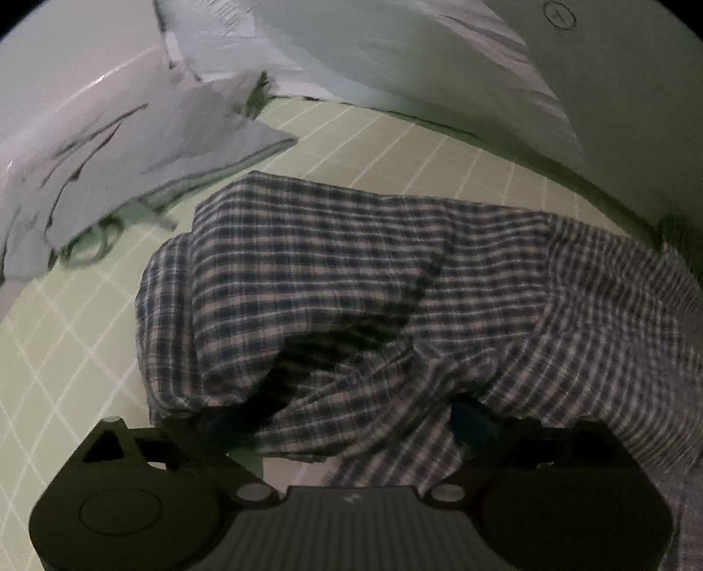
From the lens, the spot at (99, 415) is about 14cm away.
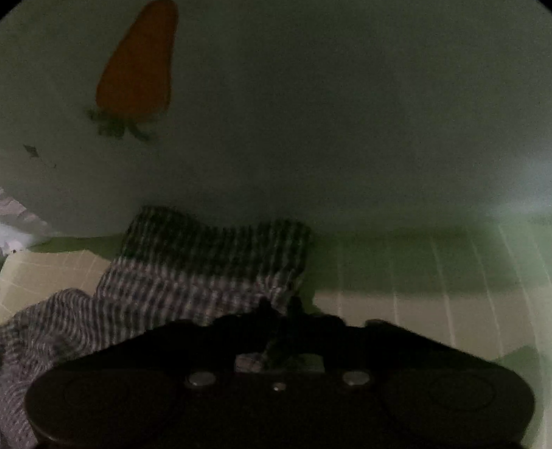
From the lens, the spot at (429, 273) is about 16cm away.
